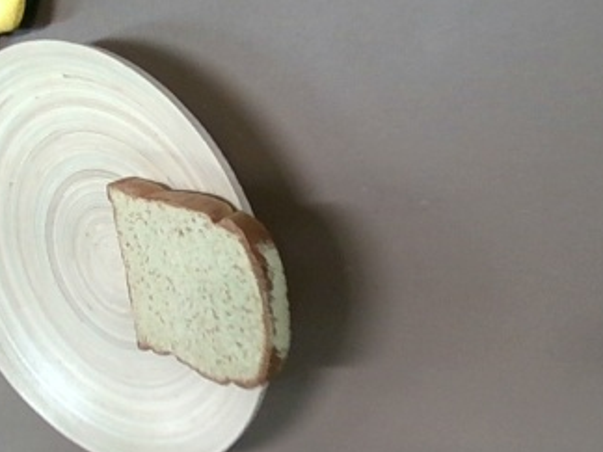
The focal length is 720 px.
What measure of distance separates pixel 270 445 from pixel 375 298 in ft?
0.479

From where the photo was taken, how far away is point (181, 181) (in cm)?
42.4

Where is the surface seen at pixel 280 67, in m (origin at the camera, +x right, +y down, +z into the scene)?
(-0.012, -0.084, 0.400)

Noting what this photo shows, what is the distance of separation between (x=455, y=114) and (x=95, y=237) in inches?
10.23

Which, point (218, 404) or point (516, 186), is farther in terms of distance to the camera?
point (218, 404)

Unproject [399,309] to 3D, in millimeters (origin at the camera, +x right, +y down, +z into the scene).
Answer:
(54, 47, 402)

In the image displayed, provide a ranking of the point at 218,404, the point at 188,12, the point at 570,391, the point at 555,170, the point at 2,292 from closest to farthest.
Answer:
the point at 555,170
the point at 570,391
the point at 188,12
the point at 218,404
the point at 2,292

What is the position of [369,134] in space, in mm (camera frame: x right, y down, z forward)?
(35, -46, 383)

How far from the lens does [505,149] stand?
349mm

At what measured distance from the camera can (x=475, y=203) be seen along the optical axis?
0.363 metres

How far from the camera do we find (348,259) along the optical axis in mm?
409

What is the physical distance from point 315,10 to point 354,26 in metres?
0.024

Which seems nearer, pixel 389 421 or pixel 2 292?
pixel 389 421

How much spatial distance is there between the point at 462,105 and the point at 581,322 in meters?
0.120

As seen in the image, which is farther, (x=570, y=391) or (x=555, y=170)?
(x=570, y=391)

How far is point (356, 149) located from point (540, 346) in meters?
0.139

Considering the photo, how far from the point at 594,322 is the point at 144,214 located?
251 millimetres

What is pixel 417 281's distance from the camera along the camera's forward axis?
0.391 metres

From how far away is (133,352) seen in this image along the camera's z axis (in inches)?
19.83

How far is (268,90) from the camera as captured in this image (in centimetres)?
40.7

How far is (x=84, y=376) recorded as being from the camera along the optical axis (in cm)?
52.9

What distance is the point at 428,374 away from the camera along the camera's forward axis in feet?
1.320

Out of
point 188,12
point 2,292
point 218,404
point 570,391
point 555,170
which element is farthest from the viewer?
point 2,292
